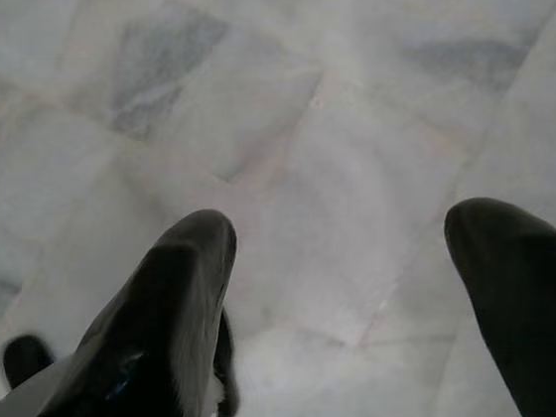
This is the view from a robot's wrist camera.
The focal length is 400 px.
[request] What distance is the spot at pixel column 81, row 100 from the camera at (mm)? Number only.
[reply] 665
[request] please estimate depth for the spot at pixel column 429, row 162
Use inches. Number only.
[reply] 25.3
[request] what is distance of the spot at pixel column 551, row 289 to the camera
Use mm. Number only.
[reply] 64
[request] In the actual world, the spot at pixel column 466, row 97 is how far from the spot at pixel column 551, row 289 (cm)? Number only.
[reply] 66.8
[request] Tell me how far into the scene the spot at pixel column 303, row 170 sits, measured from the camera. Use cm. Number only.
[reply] 64.5
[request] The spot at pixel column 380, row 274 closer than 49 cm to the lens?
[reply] no
